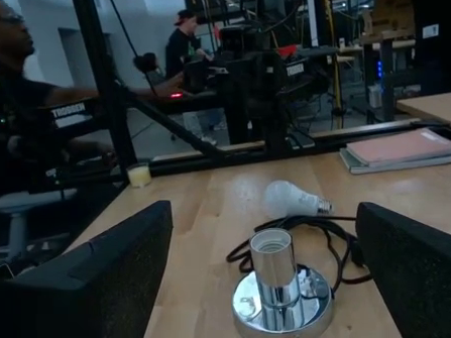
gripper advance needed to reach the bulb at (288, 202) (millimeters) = 320
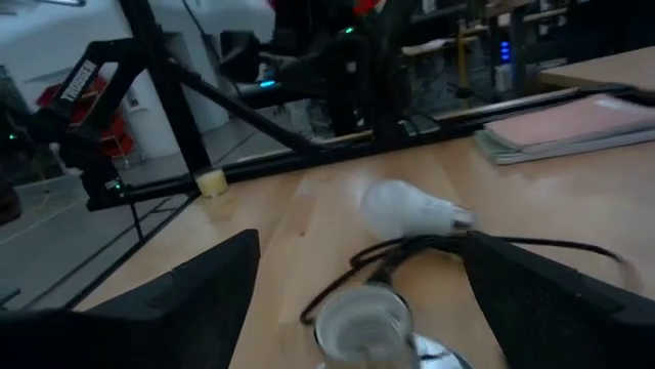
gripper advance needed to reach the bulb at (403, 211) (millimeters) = 171
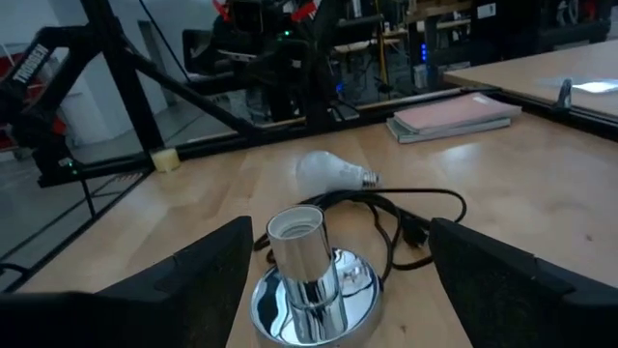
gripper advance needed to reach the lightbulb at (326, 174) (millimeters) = 256
